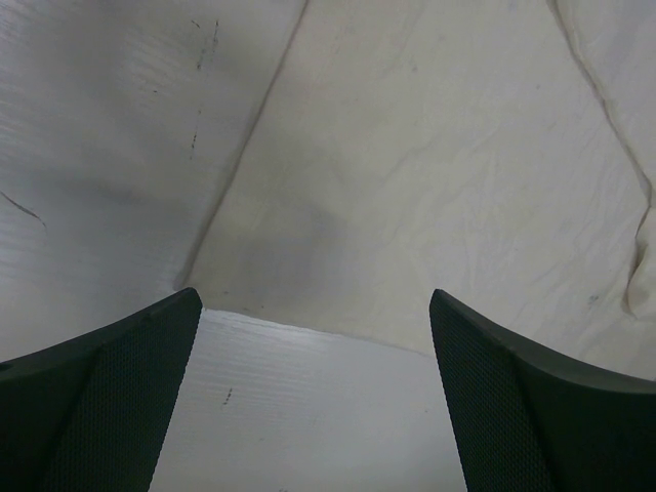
**Question:** The spot at [514, 47] and the spot at [417, 219]: distance in cm? A rough figure will do.
**Answer:** 11 cm

**Question:** Give the depth of the spot at [514, 47] relative to the camera. (Unit: cm) A rough figure will do.
**Answer:** 23 cm

**Question:** depth of the spot at [108, 436]
(Unit: cm) A rough figure will do.
**Answer:** 9 cm

**Question:** Please verify whether the lens is less than 7 cm from the spot at [480, 357].
**Answer:** no

**Question:** Depth of the spot at [119, 183] from the viewer in cm? A rough figure will do.
**Answer:** 16 cm

**Question:** Length of the straight line joining the spot at [201, 401] and the spot at [119, 183] in cm? A rough figure will do.
**Answer:** 13 cm

**Question:** What's the distance to the spot at [318, 74] from the camera position in cm? A rough figure will do.
**Answer:** 18 cm

**Question:** Tell me how far it is between the spot at [480, 357] and the spot at [108, 436]. (Unit: cm) A rough figure will do.
**Answer:** 9 cm

